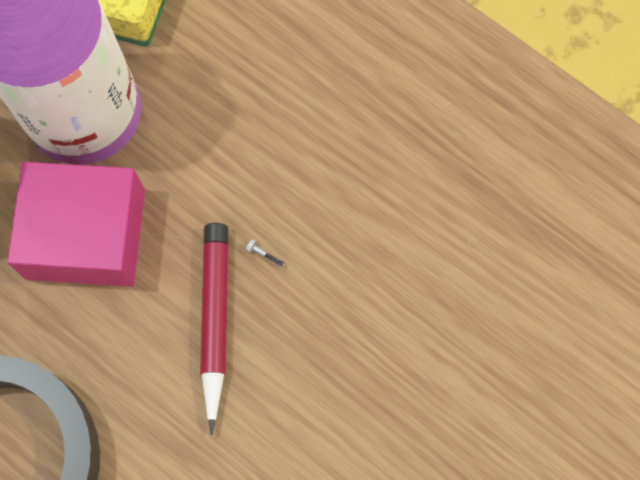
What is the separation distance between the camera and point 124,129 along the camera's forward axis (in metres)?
0.65

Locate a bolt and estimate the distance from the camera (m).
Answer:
(263, 253), 0.644 m

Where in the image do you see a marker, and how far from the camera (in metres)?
(214,315), 0.628 metres

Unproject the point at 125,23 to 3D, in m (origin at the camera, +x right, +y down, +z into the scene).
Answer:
(-0.104, -0.116, 0.659)

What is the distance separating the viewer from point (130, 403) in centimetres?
63.0

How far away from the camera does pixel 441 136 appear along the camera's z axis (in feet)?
2.18

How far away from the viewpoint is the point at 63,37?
0.54 meters

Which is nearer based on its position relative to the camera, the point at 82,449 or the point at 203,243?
the point at 82,449

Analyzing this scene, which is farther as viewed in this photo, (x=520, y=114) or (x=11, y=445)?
(x=520, y=114)

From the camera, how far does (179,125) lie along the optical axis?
2.200 ft

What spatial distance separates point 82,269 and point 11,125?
109 millimetres

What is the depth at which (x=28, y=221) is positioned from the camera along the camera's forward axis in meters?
0.62

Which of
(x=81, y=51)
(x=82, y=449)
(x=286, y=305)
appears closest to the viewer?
(x=81, y=51)

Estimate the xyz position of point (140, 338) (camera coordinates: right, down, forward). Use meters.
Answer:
(-0.093, 0.051, 0.639)

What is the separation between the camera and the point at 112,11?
65.4cm

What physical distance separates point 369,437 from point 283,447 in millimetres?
44

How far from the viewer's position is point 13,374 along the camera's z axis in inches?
24.06

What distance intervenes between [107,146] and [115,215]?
5.1 cm
